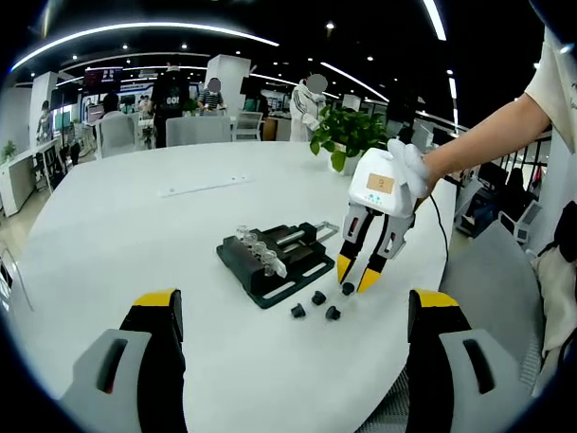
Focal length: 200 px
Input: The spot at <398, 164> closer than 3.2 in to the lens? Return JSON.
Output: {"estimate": false}
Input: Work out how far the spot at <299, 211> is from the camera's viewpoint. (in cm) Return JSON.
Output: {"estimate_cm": 49.4}
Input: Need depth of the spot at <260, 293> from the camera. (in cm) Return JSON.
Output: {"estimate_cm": 26.0}
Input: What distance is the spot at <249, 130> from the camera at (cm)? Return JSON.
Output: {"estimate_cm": 320.4}
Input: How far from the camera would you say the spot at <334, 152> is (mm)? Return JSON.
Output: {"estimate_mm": 781}
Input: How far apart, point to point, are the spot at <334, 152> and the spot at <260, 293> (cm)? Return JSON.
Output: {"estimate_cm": 68.1}
